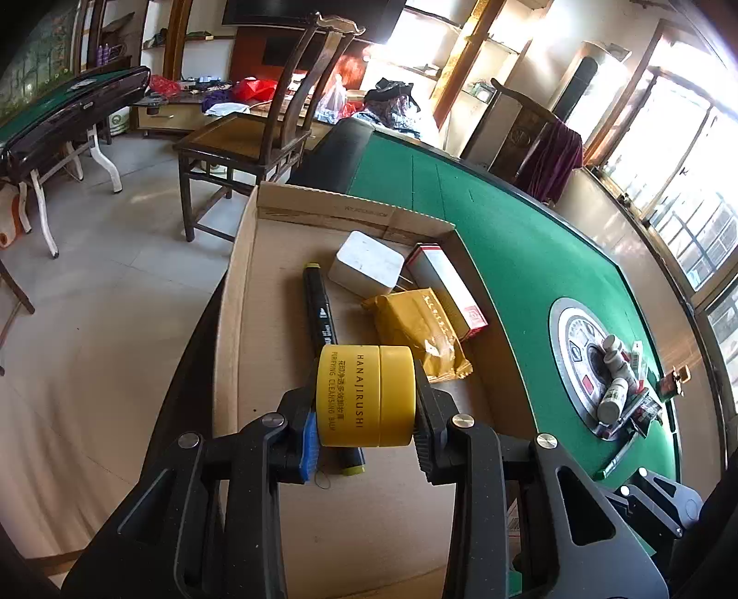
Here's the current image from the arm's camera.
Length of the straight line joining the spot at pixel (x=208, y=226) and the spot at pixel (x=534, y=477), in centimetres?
142 centimetres
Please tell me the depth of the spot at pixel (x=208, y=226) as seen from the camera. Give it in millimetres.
1166 millimetres
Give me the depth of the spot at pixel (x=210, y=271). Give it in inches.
42 inches
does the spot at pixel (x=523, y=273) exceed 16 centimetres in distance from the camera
yep
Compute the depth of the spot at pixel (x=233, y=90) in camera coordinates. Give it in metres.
1.46 metres
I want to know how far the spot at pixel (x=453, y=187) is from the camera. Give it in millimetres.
447 millimetres
